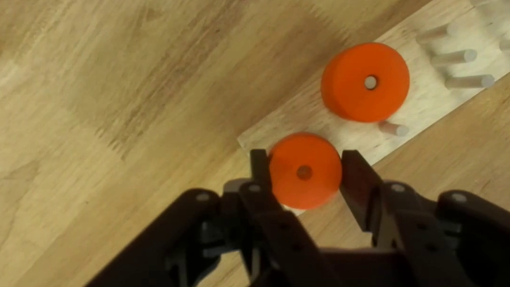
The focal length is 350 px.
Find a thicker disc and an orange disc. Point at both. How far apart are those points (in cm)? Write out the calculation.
Thicker disc: pixel (358, 86), depth ≈ 15.7 cm
Orange disc: pixel (305, 187), depth ≈ 15.8 cm
Offset across the image ≈ 5.2 cm
Depth offset = 15.8 - 15.7 = 0.1 cm
Straight-line distance = √(offset across the image² + depth offset²) = √(5.2² + 0.1²) = 5.2 cm
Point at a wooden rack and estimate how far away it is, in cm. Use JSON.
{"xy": [425, 102], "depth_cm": 18.9}
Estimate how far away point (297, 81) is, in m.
0.190
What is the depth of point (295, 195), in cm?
15.9
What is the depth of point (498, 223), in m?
0.105
